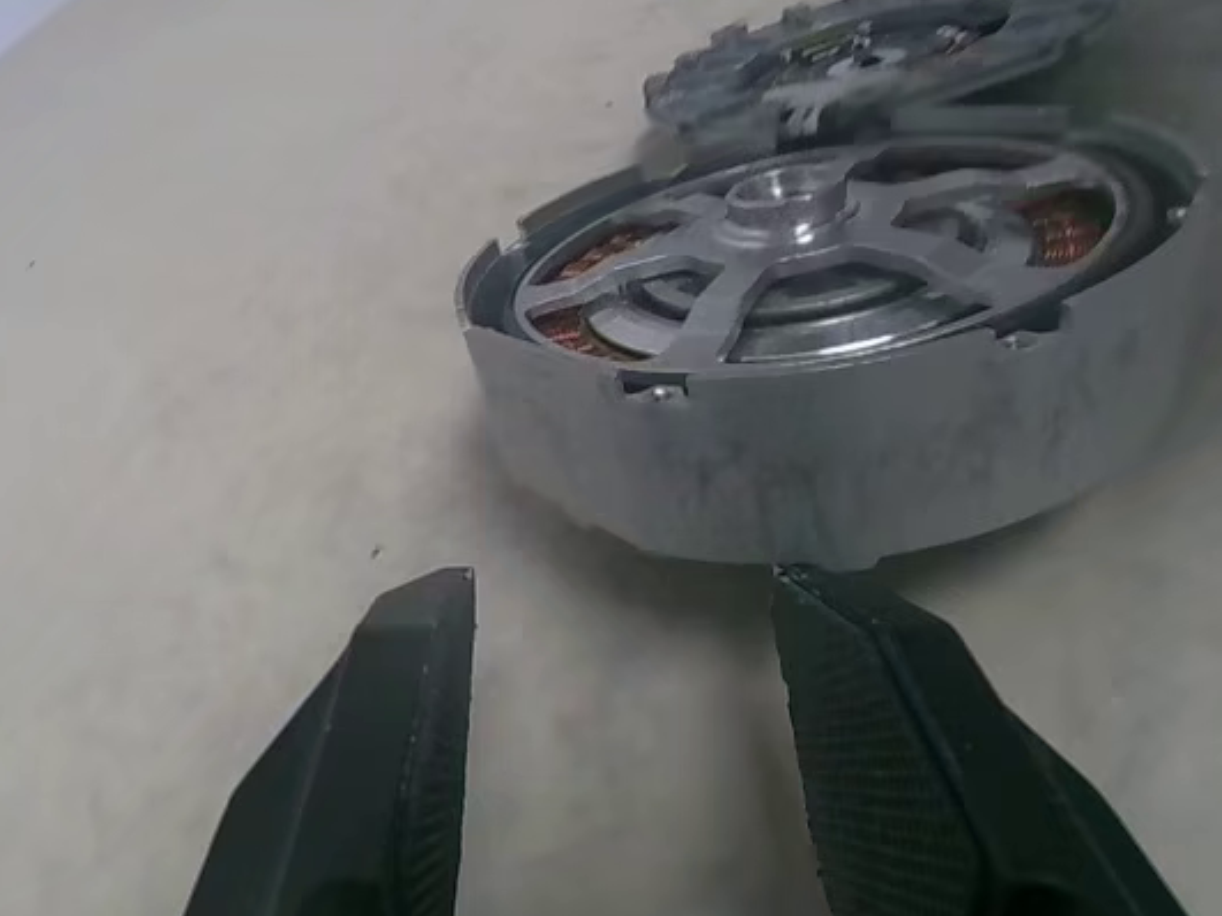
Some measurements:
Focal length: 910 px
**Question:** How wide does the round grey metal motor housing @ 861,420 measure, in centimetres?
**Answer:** 8.4 centimeters

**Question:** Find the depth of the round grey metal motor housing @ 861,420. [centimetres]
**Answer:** 8.6 centimeters

